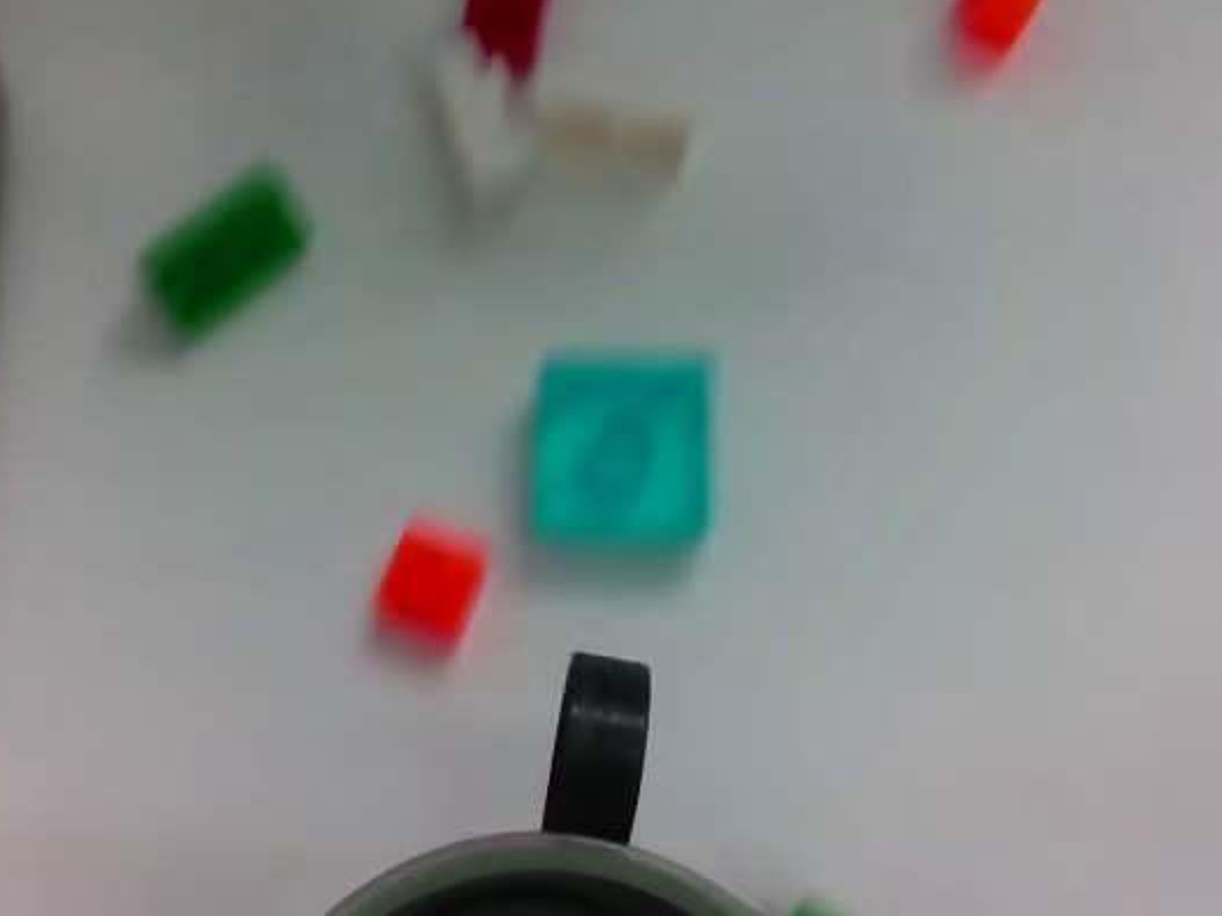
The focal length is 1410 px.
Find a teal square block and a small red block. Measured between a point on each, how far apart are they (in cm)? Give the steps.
Teal square block: pixel (620, 455), depth ≈ 26.4 cm
Small red block: pixel (434, 580), depth ≈ 25.8 cm
Offset in the image plane ≈ 4.1 cm
Depth offset = 26.4 - 25.8 = 0.6 cm
Distance = sqrt(offset in the image plane^2 + depth offset^2) = sqrt(4.1^2 + 0.6^2) = 4.1 cm
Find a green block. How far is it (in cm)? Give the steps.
Position in the image: (226, 251)
Opposite edges: (153, 307), (298, 200)
Apparent size = sqrt((298 - 153)^2 + (307 - 200)^2) = 180 px
Actual size ≈ 3.7 cm
Distance from the camera = focal length * actual size / apparent size = 1410 * 3.7 / 180 = 29.0 cm
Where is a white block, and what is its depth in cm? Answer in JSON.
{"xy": [550, 149], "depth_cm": 29.5}
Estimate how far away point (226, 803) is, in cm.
24.0
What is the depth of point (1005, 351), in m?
0.26
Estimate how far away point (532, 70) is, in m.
0.30
